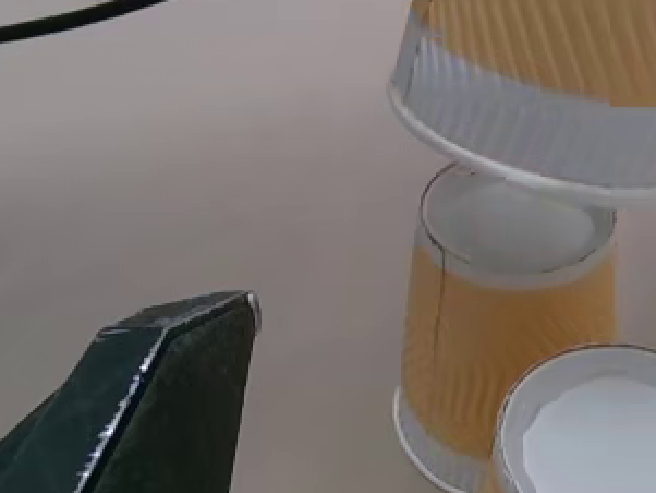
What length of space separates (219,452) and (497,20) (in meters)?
0.11

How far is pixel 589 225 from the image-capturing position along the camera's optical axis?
218 mm

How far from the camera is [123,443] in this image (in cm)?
6.6

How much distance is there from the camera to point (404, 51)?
19.3cm

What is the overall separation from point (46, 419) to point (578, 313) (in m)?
0.17

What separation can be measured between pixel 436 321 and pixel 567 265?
3.9cm

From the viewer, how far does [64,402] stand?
71 millimetres

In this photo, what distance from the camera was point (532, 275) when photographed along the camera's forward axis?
206 mm

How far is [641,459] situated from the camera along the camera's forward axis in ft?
0.52

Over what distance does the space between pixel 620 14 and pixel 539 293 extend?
0.07m

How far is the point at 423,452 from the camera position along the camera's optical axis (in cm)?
25.3

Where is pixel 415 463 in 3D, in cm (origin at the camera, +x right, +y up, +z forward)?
(2.6, -6.6, 25.9)

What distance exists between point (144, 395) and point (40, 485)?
0.01 m

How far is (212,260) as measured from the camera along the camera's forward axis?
34.1cm

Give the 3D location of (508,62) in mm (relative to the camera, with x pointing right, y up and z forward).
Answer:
(36, 36, 169)

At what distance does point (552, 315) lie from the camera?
0.21 metres

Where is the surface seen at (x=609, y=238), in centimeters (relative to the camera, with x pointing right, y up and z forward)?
(7.2, 0.2, 21.6)
